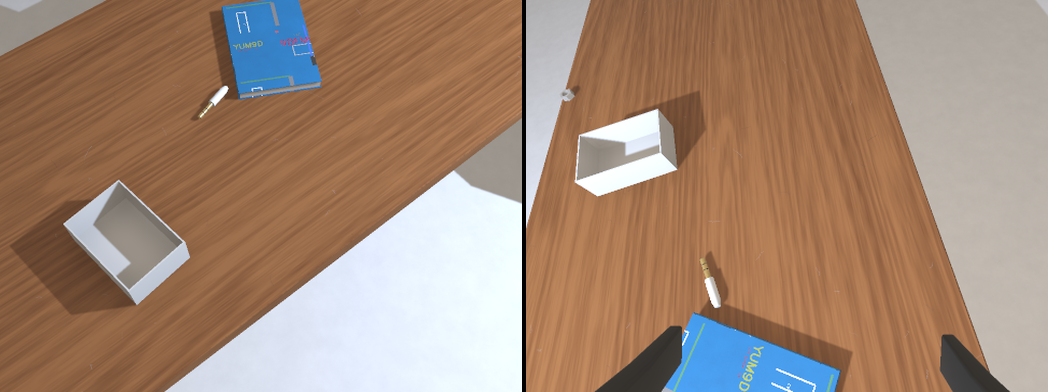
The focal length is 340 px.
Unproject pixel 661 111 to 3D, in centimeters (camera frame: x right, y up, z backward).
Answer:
(-21.1, 14.6, -60.1)

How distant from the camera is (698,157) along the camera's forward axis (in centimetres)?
53.9

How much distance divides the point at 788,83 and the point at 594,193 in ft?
1.124

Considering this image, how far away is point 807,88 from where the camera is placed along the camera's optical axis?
1.818 ft

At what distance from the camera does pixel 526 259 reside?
1.720 feet

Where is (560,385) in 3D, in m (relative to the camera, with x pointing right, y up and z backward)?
(-0.260, -0.217, -0.434)

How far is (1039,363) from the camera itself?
1.047 meters

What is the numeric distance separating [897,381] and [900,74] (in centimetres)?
162.0

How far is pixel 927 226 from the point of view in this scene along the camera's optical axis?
41.1 cm

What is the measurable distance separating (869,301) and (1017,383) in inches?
39.99

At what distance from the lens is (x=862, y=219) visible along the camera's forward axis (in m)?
0.435

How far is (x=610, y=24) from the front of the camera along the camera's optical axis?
755mm

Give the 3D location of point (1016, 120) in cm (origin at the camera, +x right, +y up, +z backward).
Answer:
(101.7, 33.2, -142.0)

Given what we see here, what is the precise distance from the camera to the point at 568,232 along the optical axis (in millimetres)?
530

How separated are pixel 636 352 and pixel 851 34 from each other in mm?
575

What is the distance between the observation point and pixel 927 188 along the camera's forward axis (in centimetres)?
138.4
